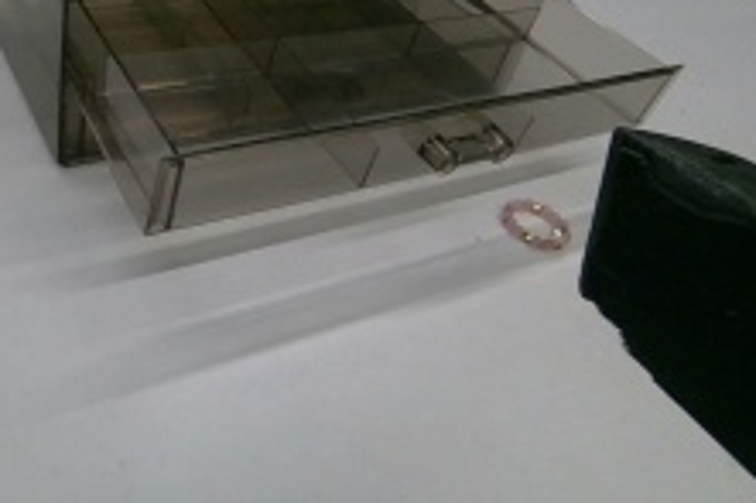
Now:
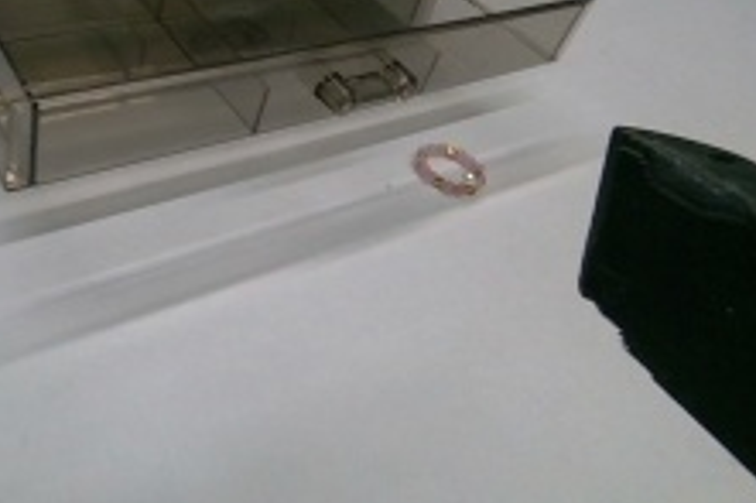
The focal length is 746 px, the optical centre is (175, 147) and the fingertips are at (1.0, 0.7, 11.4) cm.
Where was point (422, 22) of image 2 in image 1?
[511, 85]
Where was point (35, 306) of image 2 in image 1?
[161, 337]
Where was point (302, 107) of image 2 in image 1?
[406, 165]
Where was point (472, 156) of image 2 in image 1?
[557, 212]
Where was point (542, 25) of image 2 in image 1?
[630, 93]
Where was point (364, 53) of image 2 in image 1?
[464, 117]
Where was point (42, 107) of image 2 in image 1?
[186, 162]
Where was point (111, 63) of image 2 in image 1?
[217, 111]
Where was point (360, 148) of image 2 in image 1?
[452, 201]
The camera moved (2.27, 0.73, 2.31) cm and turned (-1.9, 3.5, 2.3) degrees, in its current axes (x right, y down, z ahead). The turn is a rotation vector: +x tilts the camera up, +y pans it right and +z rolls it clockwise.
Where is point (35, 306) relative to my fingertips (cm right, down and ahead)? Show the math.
In image 1: (161, 337)
Lens distortion: small
With the camera's turn undone = (161, 337) rotated by (1.9, -3.5, -2.3) degrees = (123, 313)
Shift in x = 123 − 35 = 88 px
Pixels from centre = 123 − 175 = -52 px
Depth = (focal length × move right − pixels from centre × move ahead) / shift = (746 × 2.27 − (-52) × 2.31) / 88 = (1693.42 − (-120.12)) / 88 = 1813.54 / 88 = 20.6 cm
Right of the camera = (x − centre x) × depth / focal length = (35 − 175) × 20.6 / 746 = -3.9 cm
Down from the camera = (y − centre y) × depth / focal length = (306 − 147) × 20.6 / 746 = 4.4 cm
Offset = (right, down, depth) − fingertips = (-3.9, 4.4, 20.6) − (1.0, 0.7, 11.4) = (-4.9, 3.7, 9.2) cm
Would closing now pinch that exact spot? no
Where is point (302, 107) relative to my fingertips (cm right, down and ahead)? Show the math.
In image 1: (406, 165)
Lens distortion: small
With the camera's turn undone = (406, 165) rotated by (1.9, -3.5, -2.3) degrees = (357, 132)
Shift in x = 357 − 302 = 55 px
Pixels from centre = 357 − 175 = 182 px
Depth = (focal length × move right − pixels from centre × move ahead) / shift = (746 × 2.27 − 182 × 2.31) / 55 = (1693.42 − 420.42) / 55 = 1273 / 55 = 23.1 cm
Right of the camera = (x − centre x) × depth / focal length = (302 − 175) × 23.1 / 746 = 3.9 cm
Down from the camera = (y − centre y) × depth / focal length = (107 − 147) × 23.1 / 746 = -1.2 cm
Offset = (right, down, depth) − fingertips = (3.9, -1.2, 23.1) − (1.0, 0.7, 11.4) = (2.9, -1.9, 11.7) cm
Would closing now pinch that exact spot? no
